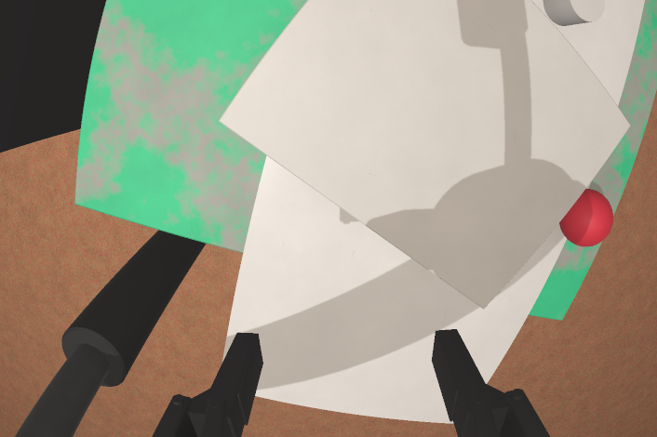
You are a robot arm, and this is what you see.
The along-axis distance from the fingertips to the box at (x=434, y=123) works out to 9 centimeters.
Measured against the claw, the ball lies right.
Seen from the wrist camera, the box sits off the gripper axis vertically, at 9 centimeters up.
